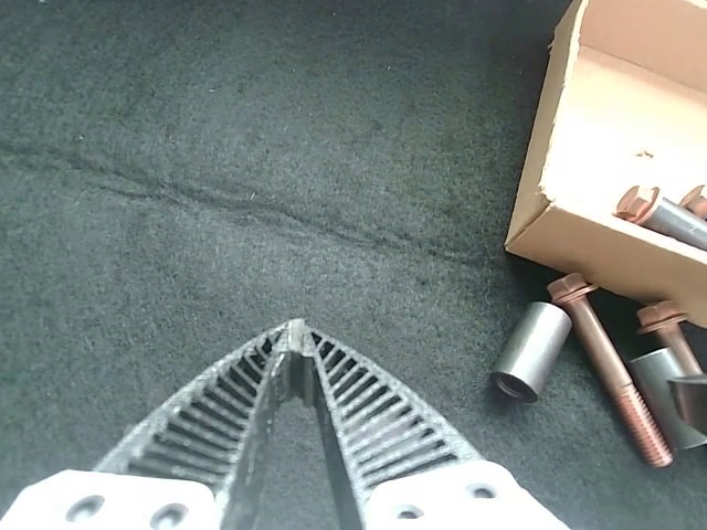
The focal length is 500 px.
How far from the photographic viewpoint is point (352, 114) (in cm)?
24.6

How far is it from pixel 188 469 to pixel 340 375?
3.8 centimetres

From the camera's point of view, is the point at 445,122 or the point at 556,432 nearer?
the point at 556,432

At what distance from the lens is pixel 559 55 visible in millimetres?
248

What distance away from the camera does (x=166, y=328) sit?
0.602 feet

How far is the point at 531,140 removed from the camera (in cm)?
24.8

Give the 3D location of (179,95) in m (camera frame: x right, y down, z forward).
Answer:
(-0.077, -0.075, 0.235)

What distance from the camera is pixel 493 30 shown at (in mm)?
291

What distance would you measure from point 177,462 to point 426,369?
0.388 feet

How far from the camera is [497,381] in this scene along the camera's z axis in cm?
18.7

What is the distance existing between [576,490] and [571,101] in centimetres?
17.8

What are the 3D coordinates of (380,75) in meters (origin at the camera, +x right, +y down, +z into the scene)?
(0.019, -0.094, 0.261)

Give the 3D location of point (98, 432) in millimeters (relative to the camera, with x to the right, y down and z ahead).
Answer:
(-80, 57, 165)

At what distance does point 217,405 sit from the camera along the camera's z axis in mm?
95

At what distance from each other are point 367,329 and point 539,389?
0.212 ft

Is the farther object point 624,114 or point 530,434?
point 624,114

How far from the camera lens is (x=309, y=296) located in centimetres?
19.7

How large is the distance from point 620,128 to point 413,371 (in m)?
0.16

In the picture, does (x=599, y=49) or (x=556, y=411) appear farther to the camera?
(x=599, y=49)

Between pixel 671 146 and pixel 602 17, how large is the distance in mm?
73

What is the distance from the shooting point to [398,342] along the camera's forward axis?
0.626 ft
